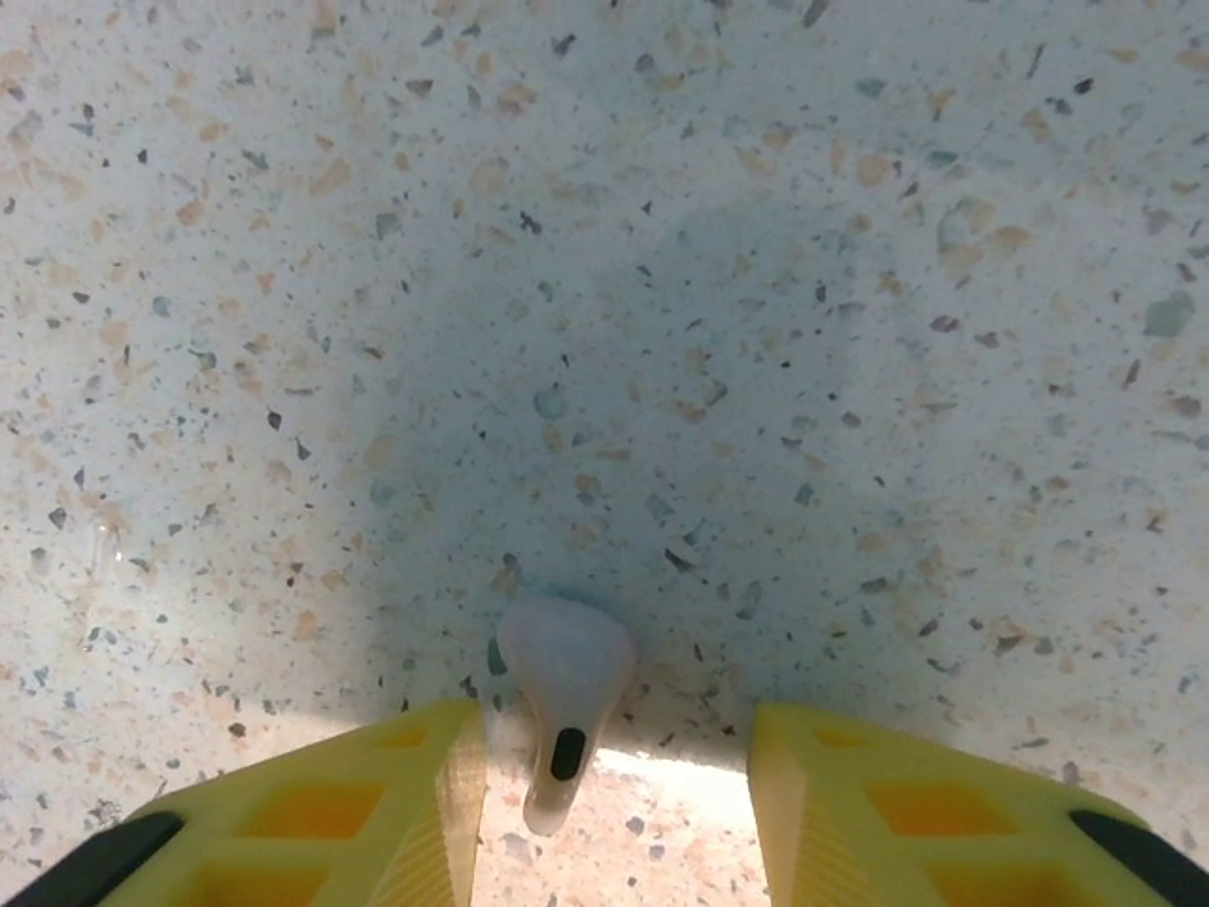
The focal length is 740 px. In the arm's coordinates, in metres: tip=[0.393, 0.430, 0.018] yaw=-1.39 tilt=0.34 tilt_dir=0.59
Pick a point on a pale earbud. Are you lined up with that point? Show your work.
Pale earbud: at (561, 698)
Where the gripper would land: (620, 727)
Gap right in the picture ≈ -0.006 m
Gap up in the picture ≈ 0.008 m
Picture right, in the arm's axes = (cos(yaw), sin(yaw)) = (cos(-1.39), sin(-1.39)) = (0.180, -0.984)
Picture up, in the arm's axes = (-sin(yaw), cos(yaw)) = (0.984, 0.180)
Move = gap right × picture right + gap up × picture up = -0.006 × (0.180, -0.984) + 0.008 × (0.984, 0.180) = (0.007, 0.007) m
Goal = tip + move = (0.393, 0.430) + (0.007, 0.007) = (0.400, 0.437) m
Length of the move = √(0.007² + 0.007²) = 0.010 m
Lined up (within 0.02 m)? 0.010 < 0.02, so yes
